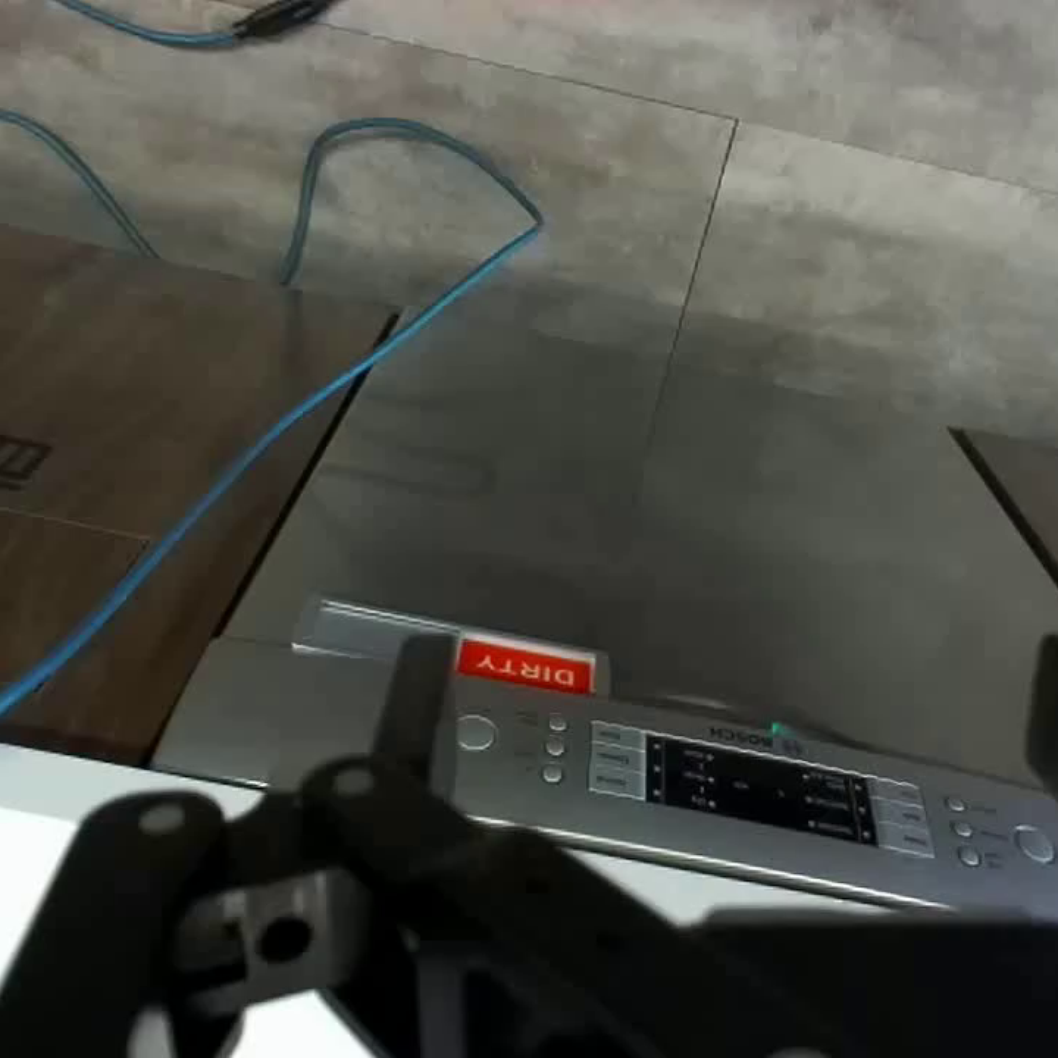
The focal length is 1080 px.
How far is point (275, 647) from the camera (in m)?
0.573
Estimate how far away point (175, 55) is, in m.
1.016
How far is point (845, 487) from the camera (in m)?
0.897
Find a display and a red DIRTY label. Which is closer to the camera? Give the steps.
Display: pixel (750, 788), depth ≈ 53.4 cm
Red DIRTY label: pixel (501, 663), depth ≈ 59.7 cm
Depths: 53.4 < 59.7
Closer: display
